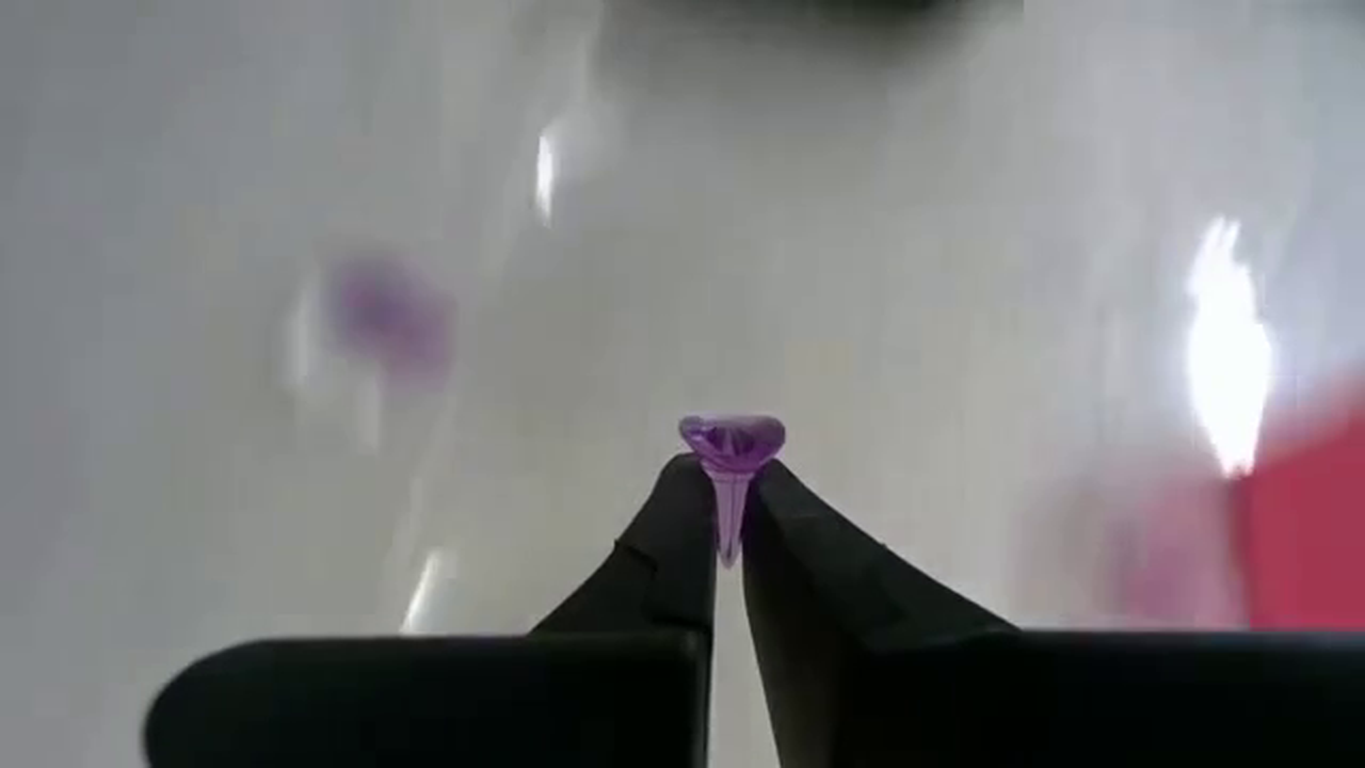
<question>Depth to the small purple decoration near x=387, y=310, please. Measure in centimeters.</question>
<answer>21</answer>
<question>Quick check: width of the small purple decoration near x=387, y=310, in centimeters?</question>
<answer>4</answer>
